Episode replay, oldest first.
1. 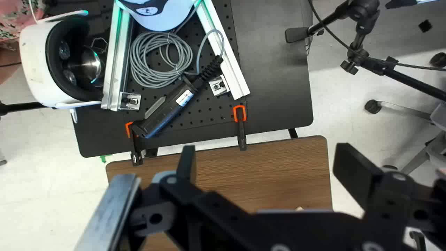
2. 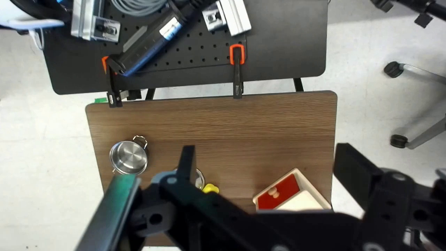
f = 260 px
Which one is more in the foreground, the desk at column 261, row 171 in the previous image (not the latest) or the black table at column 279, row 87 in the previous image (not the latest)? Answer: the black table
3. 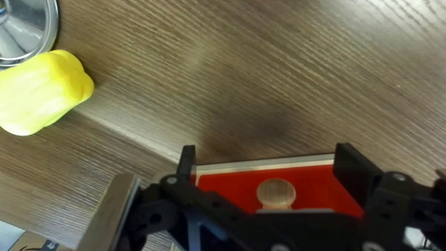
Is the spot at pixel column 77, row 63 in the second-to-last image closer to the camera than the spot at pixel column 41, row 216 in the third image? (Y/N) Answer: N
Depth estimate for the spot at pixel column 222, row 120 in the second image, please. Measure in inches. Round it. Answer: about 25 inches
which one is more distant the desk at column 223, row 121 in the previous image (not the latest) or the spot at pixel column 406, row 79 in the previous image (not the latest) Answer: the spot at pixel column 406, row 79 in the previous image (not the latest)
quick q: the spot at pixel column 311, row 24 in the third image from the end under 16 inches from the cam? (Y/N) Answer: N
